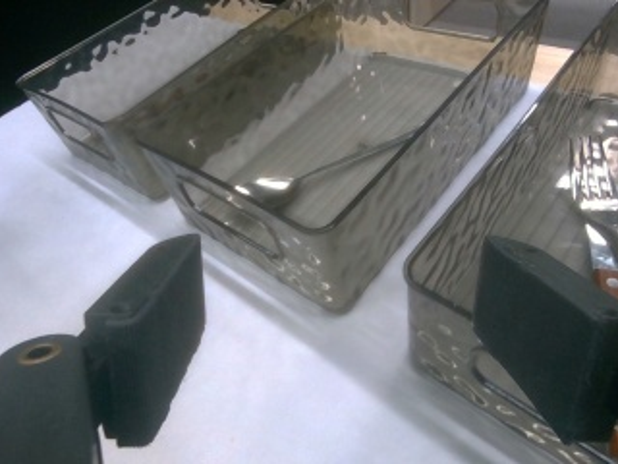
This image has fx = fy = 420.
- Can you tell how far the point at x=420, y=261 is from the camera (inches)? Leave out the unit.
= 6.7
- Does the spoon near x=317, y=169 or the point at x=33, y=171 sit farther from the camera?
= point at x=33, y=171
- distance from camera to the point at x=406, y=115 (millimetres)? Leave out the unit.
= 345
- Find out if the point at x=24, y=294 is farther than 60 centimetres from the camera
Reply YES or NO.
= NO
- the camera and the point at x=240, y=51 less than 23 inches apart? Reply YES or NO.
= YES
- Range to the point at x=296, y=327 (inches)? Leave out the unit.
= 9.5
